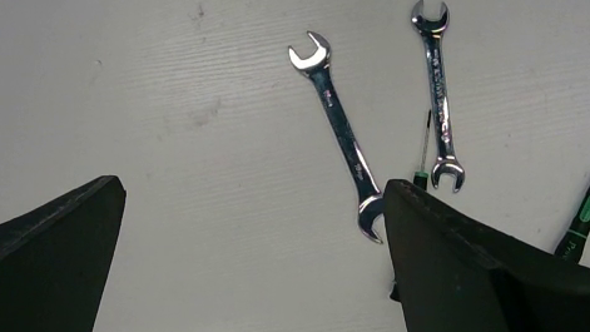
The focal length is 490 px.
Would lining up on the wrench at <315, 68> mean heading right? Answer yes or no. Yes.
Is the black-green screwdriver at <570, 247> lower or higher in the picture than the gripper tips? Lower.
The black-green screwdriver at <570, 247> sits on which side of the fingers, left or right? Right.
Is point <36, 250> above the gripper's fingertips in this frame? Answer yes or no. No.
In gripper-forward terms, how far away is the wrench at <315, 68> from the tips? Around 20.6 centimeters.
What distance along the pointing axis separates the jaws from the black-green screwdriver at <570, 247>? Around 7.9 centimeters.
